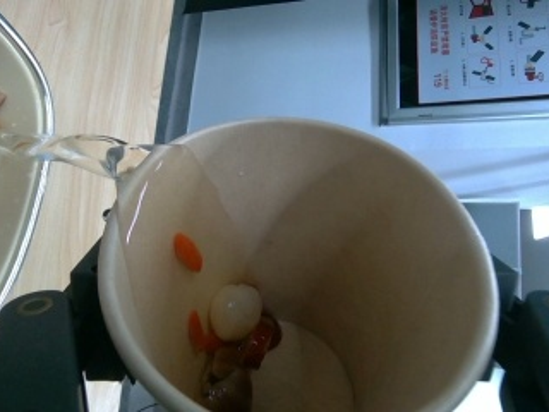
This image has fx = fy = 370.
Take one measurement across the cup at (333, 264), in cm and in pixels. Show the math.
Physical size ≈ 7.3 cm
Edges: (100, 264), (489, 264)
Size in the image = 489 - 100 = 389 px
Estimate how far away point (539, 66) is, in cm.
126.8
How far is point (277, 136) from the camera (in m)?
0.097
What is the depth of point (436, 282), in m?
0.082
